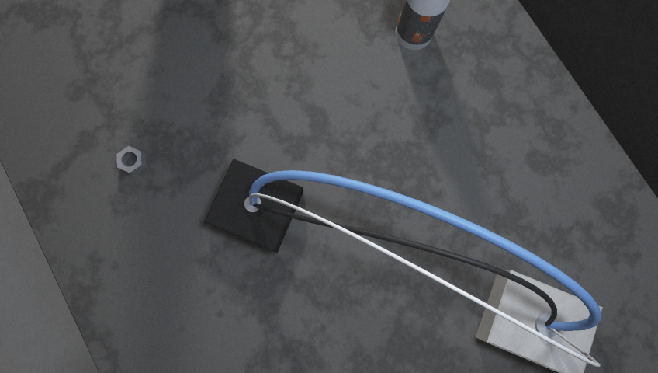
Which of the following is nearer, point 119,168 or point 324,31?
point 119,168

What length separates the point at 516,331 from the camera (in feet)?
1.744

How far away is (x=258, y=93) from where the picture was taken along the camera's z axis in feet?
2.043

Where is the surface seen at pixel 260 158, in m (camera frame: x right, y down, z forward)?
(-0.094, -0.039, 0.607)

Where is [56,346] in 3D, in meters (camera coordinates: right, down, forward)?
(-0.879, 0.516, 1.421)

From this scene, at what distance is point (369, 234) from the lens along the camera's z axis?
1.338ft

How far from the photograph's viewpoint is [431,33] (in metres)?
0.601

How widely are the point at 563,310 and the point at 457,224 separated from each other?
0.754 feet

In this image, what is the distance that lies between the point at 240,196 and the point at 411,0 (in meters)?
0.323

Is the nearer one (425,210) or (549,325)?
(425,210)

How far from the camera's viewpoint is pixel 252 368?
559 millimetres

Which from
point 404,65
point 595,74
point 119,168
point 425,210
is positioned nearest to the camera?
point 425,210

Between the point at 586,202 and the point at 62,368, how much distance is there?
155.3cm

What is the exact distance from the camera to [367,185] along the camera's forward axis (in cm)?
44.3

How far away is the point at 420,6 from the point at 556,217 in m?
0.334

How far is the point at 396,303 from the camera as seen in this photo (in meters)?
0.576

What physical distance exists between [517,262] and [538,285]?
0.051 meters

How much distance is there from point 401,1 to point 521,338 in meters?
0.488

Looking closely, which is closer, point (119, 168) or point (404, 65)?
point (119, 168)

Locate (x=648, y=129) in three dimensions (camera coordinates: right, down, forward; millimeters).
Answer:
(468, -84, 646)

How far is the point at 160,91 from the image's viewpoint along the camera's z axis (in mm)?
621

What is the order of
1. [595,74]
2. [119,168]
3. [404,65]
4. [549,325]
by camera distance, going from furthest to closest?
[595,74]
[404,65]
[119,168]
[549,325]

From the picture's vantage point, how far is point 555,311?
17.82 inches
